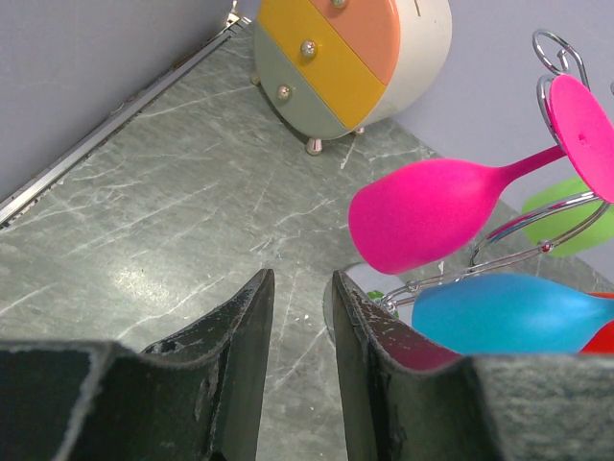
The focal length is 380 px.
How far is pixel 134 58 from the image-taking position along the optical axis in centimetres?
46.8

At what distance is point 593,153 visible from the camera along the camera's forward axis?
0.655ft

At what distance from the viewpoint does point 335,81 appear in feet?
1.62

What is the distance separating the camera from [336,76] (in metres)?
0.49

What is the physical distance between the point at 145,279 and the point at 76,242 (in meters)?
0.08

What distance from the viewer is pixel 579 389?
0.04 m

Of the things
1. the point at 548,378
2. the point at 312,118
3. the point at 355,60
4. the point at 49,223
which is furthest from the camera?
the point at 312,118

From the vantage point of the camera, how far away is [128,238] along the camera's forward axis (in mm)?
398

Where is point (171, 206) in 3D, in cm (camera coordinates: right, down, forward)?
(-15.8, -3.1, 44.0)

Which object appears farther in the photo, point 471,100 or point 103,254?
point 471,100

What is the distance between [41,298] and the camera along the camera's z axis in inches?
13.23

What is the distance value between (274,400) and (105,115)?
41.1cm

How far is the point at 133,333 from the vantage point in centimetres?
35.6

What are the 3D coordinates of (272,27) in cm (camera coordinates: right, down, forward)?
(-4.6, -28.9, 52.3)

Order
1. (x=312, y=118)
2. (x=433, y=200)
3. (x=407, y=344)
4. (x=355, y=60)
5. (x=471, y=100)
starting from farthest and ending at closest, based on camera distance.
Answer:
(x=471, y=100)
(x=312, y=118)
(x=355, y=60)
(x=433, y=200)
(x=407, y=344)

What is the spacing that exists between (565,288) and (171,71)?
1.864ft

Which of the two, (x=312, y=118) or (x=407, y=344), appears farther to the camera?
(x=312, y=118)

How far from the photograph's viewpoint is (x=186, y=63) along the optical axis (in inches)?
22.75

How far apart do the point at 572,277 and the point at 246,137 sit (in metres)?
0.74

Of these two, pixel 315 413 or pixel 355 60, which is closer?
pixel 315 413

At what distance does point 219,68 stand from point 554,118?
0.53 metres

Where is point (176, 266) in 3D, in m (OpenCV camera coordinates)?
(-0.141, 0.036, 0.407)

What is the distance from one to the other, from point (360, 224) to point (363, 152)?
386 mm
